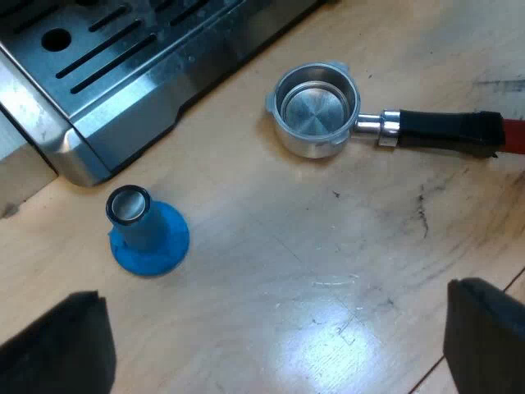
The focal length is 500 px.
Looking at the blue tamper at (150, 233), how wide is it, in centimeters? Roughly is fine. 5 centimeters
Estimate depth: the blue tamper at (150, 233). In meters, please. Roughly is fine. 0.29 meters
